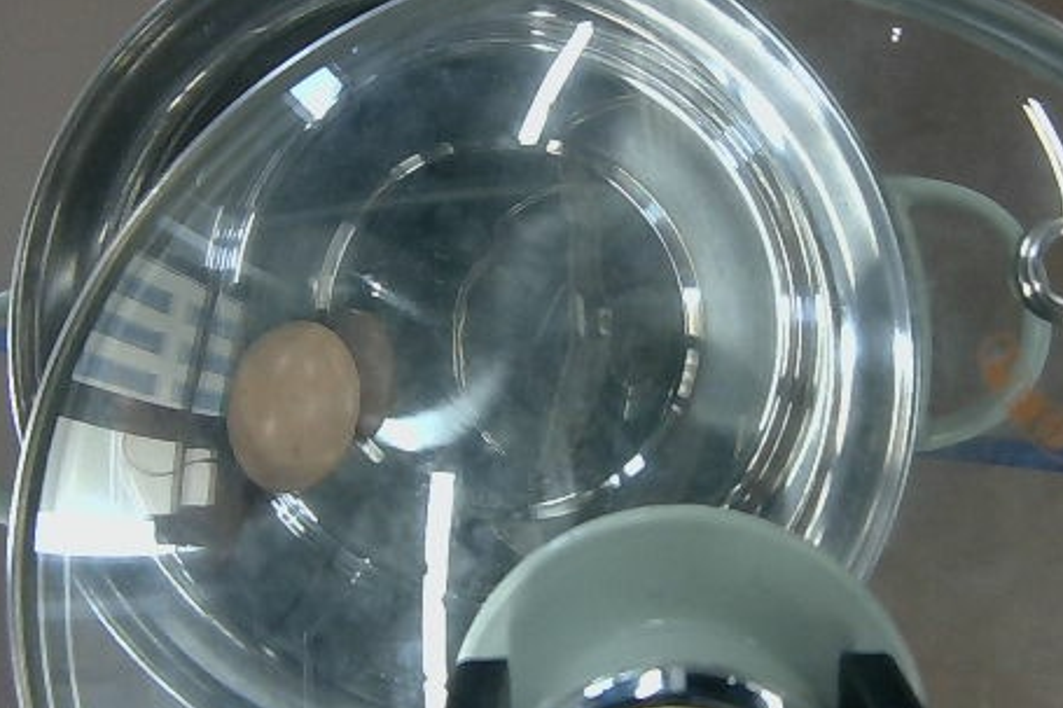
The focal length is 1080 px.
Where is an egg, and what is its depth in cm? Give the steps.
Pixel: (295, 386)
Edge pixels: (294, 321), (294, 489)
Apparent size = 489 - 321 = 168 px
Actual size ≈ 3.9 cm
Depth = focal length · actual size / apparent size = 1080 · 3.9 / 168 = 25.1 cm
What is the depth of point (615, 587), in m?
0.15
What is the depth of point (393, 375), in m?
0.27
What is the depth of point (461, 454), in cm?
28.3
